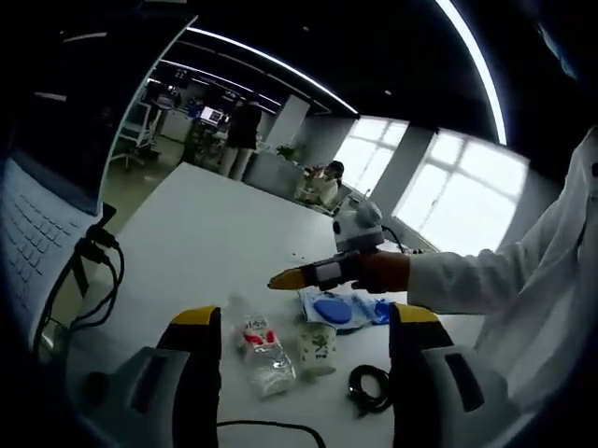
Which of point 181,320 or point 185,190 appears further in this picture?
point 185,190

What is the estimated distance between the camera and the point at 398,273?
0.886 ft

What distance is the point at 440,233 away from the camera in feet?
7.362

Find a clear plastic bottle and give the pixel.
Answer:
(263, 351)

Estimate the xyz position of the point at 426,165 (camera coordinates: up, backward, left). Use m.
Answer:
(0.922, -2.659, -1.960)

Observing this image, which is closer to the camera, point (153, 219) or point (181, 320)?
point (181, 320)

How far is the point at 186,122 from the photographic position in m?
3.767

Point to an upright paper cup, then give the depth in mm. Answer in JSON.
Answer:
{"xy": [318, 347], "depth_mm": 256}

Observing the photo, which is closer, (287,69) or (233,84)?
(287,69)

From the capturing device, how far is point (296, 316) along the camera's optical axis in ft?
1.223

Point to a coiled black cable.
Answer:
[368, 388]

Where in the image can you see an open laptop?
[33, 228]

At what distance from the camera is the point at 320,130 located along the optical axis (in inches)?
221.20

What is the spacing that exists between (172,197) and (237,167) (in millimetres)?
2298

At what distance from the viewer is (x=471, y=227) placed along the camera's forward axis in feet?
6.136

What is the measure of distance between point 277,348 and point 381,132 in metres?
4.341

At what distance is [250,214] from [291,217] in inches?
9.22

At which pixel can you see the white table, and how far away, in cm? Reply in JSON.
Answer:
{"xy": [206, 233], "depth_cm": 46.3}

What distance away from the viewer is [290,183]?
1.770 meters

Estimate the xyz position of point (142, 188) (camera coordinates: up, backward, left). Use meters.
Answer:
(0.411, -1.720, 1.938)

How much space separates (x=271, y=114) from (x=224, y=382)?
250.40 inches

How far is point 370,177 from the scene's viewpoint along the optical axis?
3.612 m
